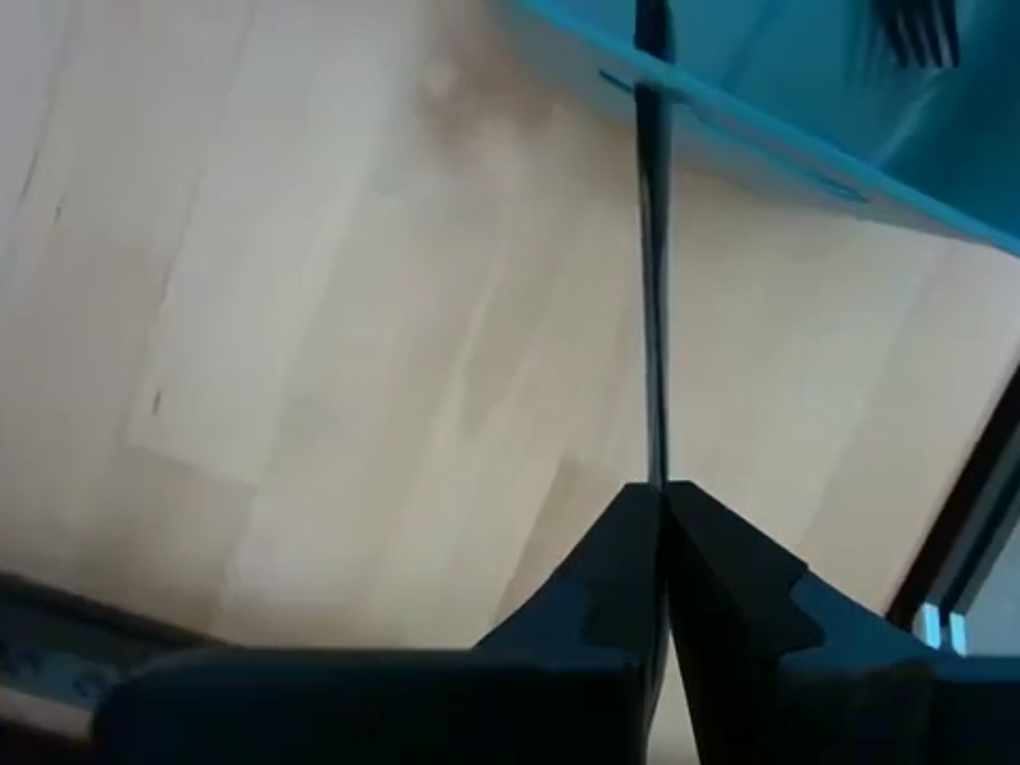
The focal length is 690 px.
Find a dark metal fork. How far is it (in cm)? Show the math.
Position in the image: (912, 41)
Endpoints: (885, 34), (957, 34)
Size in the image = 957 - 885 = 72 px
True size ≈ 2.3 cm
Distance = focal length · true size / size in the image = 690 · 2.3 / 72 = 22.0 cm
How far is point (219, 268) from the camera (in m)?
0.224
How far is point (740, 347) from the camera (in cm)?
25.0
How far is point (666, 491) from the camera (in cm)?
10.2
